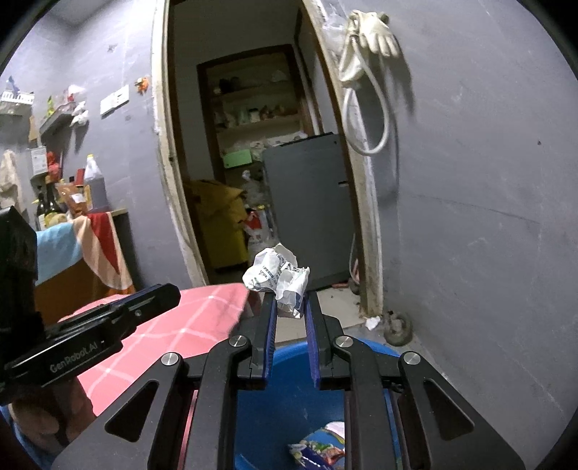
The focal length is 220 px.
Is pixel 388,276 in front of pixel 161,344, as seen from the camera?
no

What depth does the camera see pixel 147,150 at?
68.7 cm

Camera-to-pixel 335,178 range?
113.4 cm

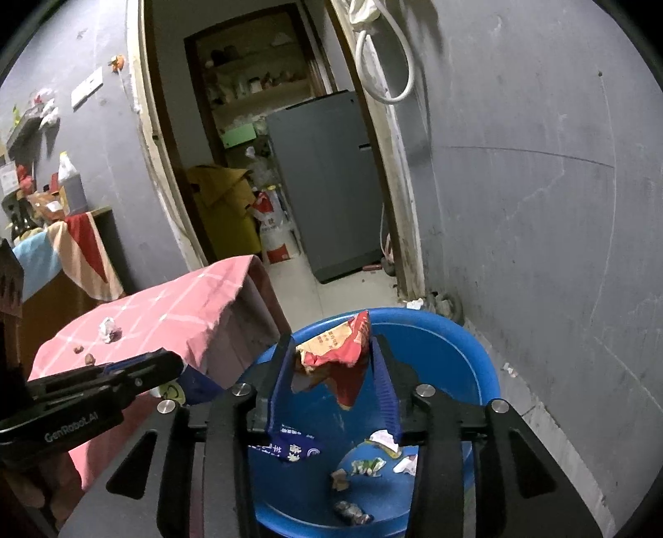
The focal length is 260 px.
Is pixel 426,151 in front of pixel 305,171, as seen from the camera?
yes

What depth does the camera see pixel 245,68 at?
143.2 cm

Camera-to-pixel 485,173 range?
48.7 cm

